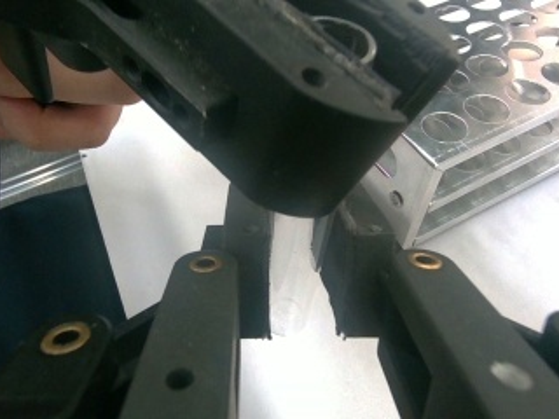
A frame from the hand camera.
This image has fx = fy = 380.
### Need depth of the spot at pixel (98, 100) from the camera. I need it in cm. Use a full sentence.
Measured from the camera, the spot at pixel (98, 100) is 12.4cm away.

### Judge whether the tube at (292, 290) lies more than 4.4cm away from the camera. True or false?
true

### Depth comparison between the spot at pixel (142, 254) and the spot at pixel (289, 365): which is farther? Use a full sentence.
Measured from the camera, the farther of the spot at pixel (142, 254) and the spot at pixel (289, 365) is the spot at pixel (142, 254).

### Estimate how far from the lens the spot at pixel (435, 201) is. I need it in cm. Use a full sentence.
The distance from the camera to the spot at pixel (435, 201) comes out to 18.0cm.

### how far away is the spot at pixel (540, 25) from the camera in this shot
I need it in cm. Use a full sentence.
In this image, the depth of the spot at pixel (540, 25) is roughly 20.6cm.

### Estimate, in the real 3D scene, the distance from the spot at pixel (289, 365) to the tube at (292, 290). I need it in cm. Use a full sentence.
The distance from the spot at pixel (289, 365) to the tube at (292, 290) is 9.0cm.

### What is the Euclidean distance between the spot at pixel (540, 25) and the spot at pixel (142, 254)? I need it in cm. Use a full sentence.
The straight-line distance between the spot at pixel (540, 25) and the spot at pixel (142, 254) is 25.3cm.

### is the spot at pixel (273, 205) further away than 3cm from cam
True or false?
true

